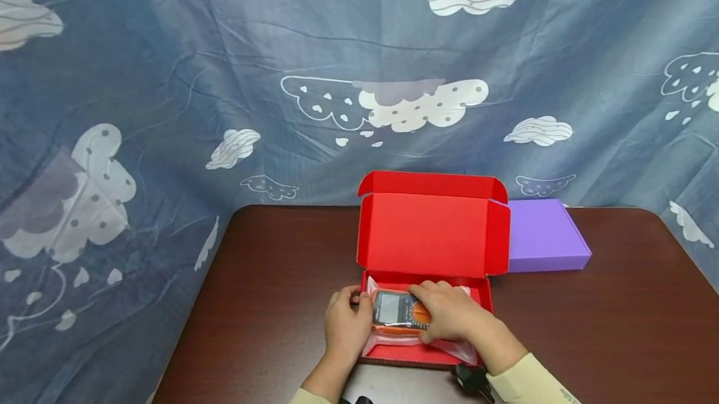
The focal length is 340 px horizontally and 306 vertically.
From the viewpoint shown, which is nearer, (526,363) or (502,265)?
(526,363)

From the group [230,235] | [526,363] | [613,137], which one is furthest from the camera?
[230,235]

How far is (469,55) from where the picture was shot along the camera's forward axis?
0.468 meters

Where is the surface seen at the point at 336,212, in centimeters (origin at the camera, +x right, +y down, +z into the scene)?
(-5.7, 2.9, 86.9)

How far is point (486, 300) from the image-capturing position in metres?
0.630

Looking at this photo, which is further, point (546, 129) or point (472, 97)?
point (546, 129)

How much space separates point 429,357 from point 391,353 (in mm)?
61

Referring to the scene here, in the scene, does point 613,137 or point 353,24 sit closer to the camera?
point 353,24

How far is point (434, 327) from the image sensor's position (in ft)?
1.668

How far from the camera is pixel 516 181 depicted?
73.7cm

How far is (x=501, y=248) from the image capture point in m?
0.585

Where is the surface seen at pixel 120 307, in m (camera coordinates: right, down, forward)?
(-0.285, 0.140, 0.433)

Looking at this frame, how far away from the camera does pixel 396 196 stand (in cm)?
64.8

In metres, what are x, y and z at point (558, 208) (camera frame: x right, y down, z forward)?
(0.431, 0.016, 0.703)

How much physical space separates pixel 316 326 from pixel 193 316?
231 mm

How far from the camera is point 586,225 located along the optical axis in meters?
0.794

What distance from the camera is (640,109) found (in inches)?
22.60

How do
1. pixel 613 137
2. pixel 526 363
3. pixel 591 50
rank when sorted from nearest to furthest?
pixel 526 363, pixel 591 50, pixel 613 137

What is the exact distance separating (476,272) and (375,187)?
0.258 m

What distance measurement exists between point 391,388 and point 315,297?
22.3cm

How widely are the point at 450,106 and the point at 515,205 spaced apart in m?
0.308

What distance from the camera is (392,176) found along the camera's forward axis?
0.648 meters

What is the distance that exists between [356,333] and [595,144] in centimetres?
59.9
